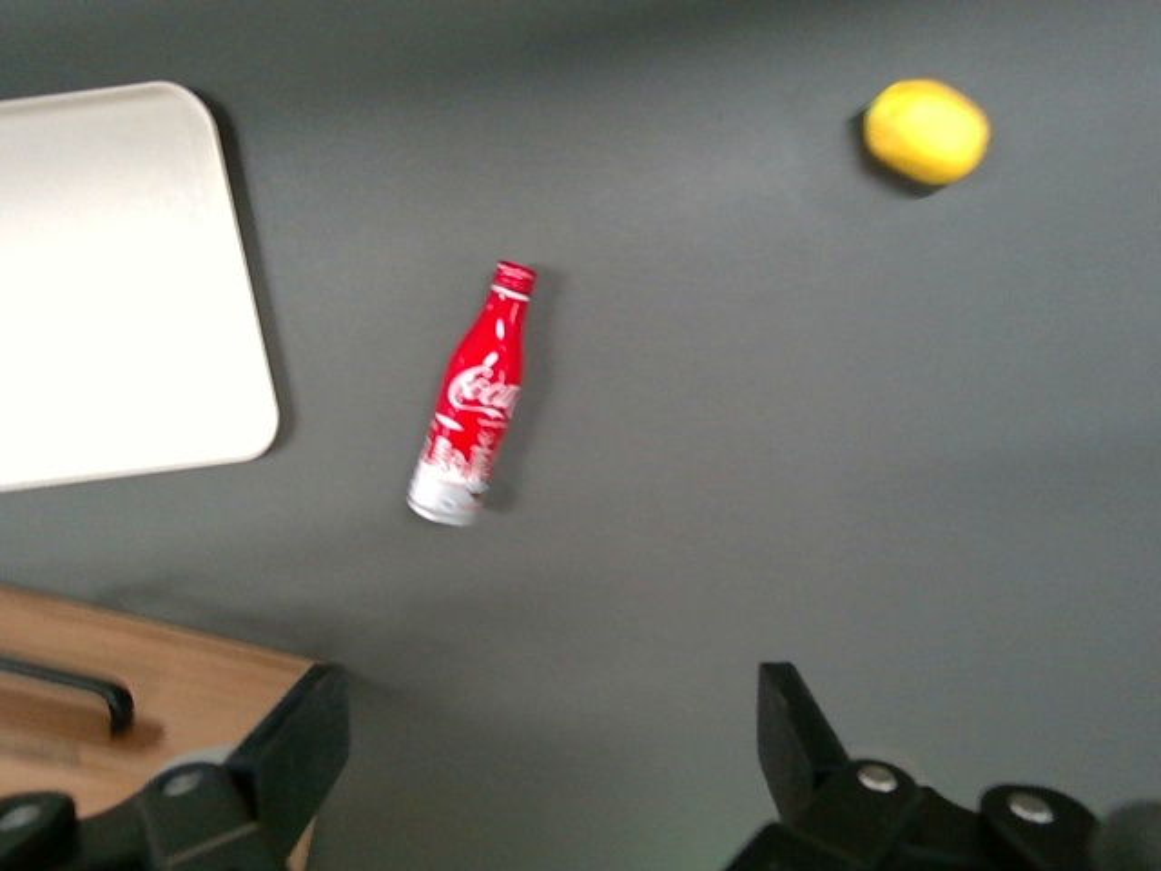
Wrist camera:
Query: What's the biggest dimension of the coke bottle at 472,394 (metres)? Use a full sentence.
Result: The length of the coke bottle at 472,394 is about 0.190 metres.
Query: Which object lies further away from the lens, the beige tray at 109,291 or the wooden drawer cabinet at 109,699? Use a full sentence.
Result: Seen from the camera, of the beige tray at 109,291 and the wooden drawer cabinet at 109,699 the further one is the beige tray.
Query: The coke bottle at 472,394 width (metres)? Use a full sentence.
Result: Edge to edge, the coke bottle at 472,394 spans 0.051 metres.
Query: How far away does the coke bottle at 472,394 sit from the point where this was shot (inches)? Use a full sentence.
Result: From where the picture was taken, the coke bottle at 472,394 is about 18.8 inches away.
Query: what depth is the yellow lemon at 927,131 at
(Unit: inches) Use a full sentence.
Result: Measured from the camera, the yellow lemon at 927,131 is 17.6 inches away.
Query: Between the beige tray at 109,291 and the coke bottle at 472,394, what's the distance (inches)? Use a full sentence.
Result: The distance from the beige tray at 109,291 to the coke bottle at 472,394 is 11.1 inches.
